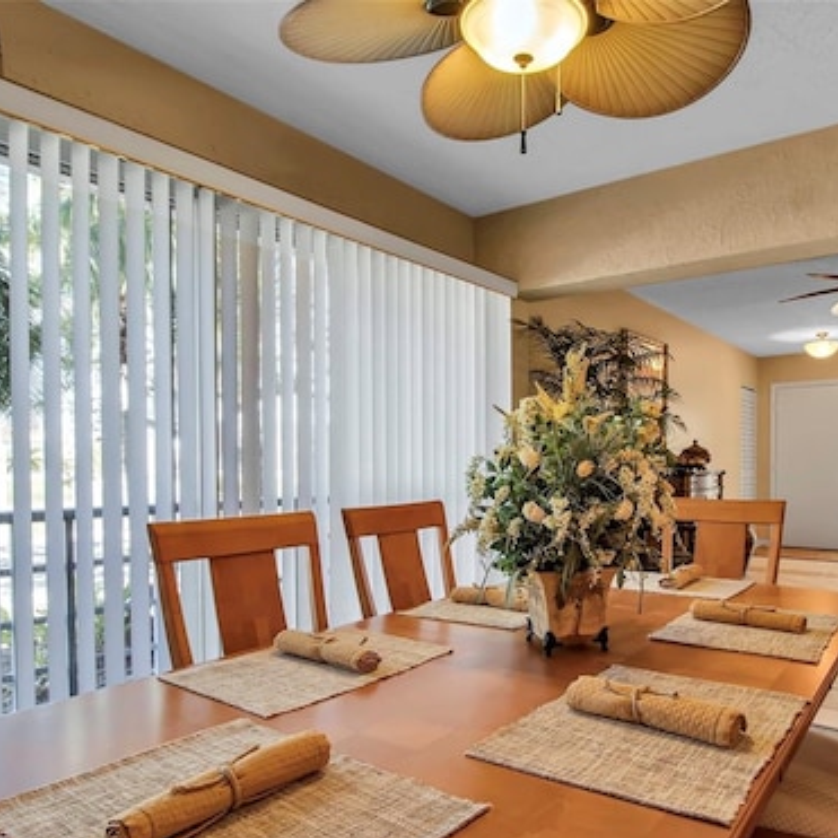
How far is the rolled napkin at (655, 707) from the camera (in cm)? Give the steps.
Endpoints: (567, 688), (747, 732)
Real size ~ 29.4 cm
Size in pixels = sqrt((747 - 567)**2 + (732 - 688)**2) = 185 px
Focal length ~ 700 px
Depth = focal length * real size / size in pixels = 700 * 29.4 / 185 = 111.2 cm
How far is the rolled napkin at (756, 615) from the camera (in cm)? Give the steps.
Endpoints: (690, 608), (807, 624)
Real size ~ 29.7 cm
Size in pixels = sqrt((807 - 690)**2 + (624 - 608)**2) = 118 px
Depth = focal length * real size / size in pixels = 700 * 29.7 / 118 = 176.2 cm
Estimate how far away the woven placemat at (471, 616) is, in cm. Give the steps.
Endpoints: (403, 610), (522, 628)
Real size ~ 33.5 cm
Size in pixels = sqrt((522 - 403)**2 + (628 - 610)**2) = 120 px
Depth = focal length * real size / size in pixels = 700 * 33.5 / 120 = 195.4 cm
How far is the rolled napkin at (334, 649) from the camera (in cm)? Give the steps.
Endpoints: (277, 634), (381, 660)
Real size ~ 23.0 cm
Size in pixels = sqrt((381 - 277)**2 + (660 - 634)**2) = 107 px
Depth = focal length * real size / size in pixels = 700 * 23.0 / 107 = 150.5 cm
